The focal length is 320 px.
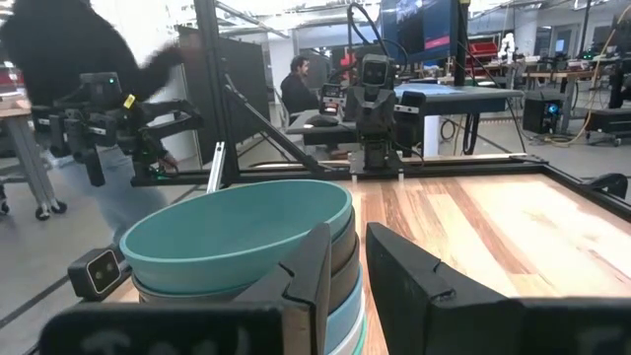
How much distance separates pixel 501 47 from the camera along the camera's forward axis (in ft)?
16.244

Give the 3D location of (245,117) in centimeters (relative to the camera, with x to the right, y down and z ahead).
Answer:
(-16.9, -14.6, 76.3)

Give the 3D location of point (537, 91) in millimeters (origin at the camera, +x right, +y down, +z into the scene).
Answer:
(3177, -1263, 4565)

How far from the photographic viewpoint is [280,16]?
4.572 meters

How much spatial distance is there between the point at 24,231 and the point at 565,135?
5972mm

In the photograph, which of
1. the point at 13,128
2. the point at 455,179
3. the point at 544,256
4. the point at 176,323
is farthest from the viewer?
the point at 13,128

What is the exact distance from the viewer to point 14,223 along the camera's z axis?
107.78 inches

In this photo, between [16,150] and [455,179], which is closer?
[455,179]

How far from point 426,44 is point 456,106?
223 mm

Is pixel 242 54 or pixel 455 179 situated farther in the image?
pixel 242 54

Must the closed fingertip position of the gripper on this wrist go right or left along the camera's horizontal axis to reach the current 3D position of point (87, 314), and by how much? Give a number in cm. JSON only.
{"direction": "left", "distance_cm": 3.6}

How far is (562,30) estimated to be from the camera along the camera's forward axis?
15.117 feet

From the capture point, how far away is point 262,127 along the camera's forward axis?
76.1 centimetres

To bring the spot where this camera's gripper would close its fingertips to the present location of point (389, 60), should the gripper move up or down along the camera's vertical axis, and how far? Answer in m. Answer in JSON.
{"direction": "up", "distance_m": 0.228}

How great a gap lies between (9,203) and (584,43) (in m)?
7.337

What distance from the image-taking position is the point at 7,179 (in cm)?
278.8

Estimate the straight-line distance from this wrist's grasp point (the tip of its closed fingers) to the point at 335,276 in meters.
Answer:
0.081

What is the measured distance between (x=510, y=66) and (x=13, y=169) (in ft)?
20.700

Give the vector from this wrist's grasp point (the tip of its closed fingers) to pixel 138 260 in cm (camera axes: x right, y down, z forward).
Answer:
(-9.9, 2.2, 4.8)

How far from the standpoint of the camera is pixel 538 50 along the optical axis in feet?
15.660

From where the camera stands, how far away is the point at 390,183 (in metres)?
0.721

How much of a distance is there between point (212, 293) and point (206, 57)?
2.221 ft

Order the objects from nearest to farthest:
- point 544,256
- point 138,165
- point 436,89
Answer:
point 544,256, point 138,165, point 436,89

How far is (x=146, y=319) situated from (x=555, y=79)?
5.779 m

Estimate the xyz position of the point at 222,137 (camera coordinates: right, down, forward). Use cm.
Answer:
(-22.6, -9.9, 76.5)

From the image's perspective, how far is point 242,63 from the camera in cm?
433.9

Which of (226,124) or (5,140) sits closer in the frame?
(226,124)
